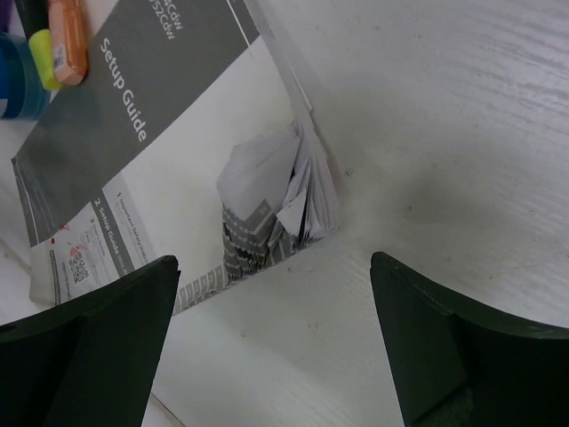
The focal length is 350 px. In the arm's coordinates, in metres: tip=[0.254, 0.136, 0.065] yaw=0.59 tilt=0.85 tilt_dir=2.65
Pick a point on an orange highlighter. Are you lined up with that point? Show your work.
Orange highlighter: pixel (66, 17)
Spot straight below the gripper: (278, 259)
Offset right in the picture: about -0.165 m
Offset up in the picture: about 0.137 m
Picture right, in the arm's axes = (cos(yaw), sin(yaw)) = (cos(0.59), sin(0.59)) = (0.831, 0.556)
Picture up, in the arm's axes = (-sin(yaw), cos(yaw)) = (-0.556, 0.831)
Move = offset right * picture right + offset up * picture up = -0.165 * (0.831, 0.556) + 0.137 * (-0.556, 0.831) = (-0.213, 0.022) m
New position = tip + move = (0.254, 0.136) + (-0.213, 0.022) = (0.041, 0.158) m
Length of the move = sqrt((-0.213)^2 + 0.022^2) = 0.214 m
Lined up (within 0.02 m)? 0.214 >= 0.02, so no
